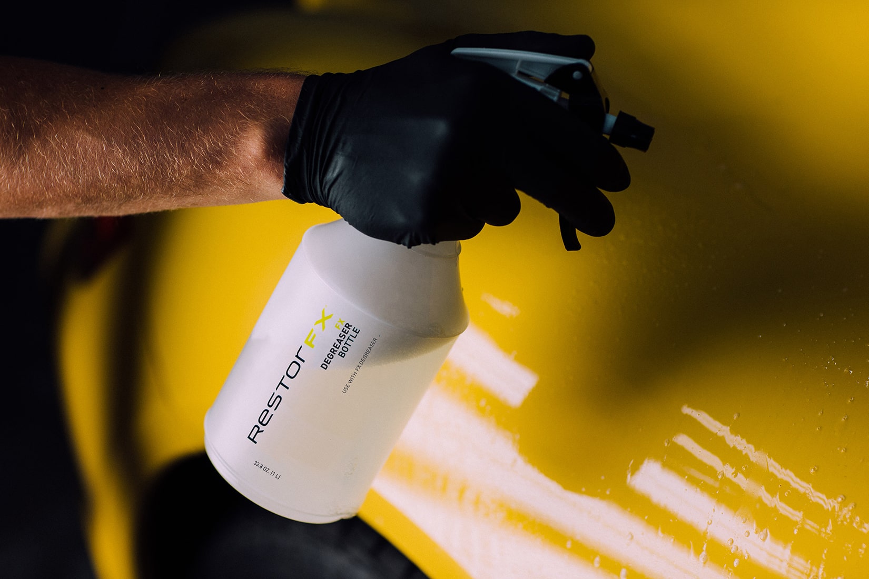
Find the distance between the white plastic spray bottle at 358,340 and the camera. Give it in centimeters.
43.0 centimeters
Find the distance between the spray nozzle at 569,96 and the camera. Give it in centimeters.
37.8 centimeters
Find the distance between the black nitrile glove at 447,147 and the camera. Give it in centimeters.
37.8 centimeters
Find the distance between the point at 260,56 and the camera. Give it in centimeters.
60.2 centimeters
Find the distance between the point at 665,482 and the camera. Give it in centimeters.
46.1 centimeters
Find the distance between the point at 857,293 and the camera. Give it in centimeters.
42.7 centimeters
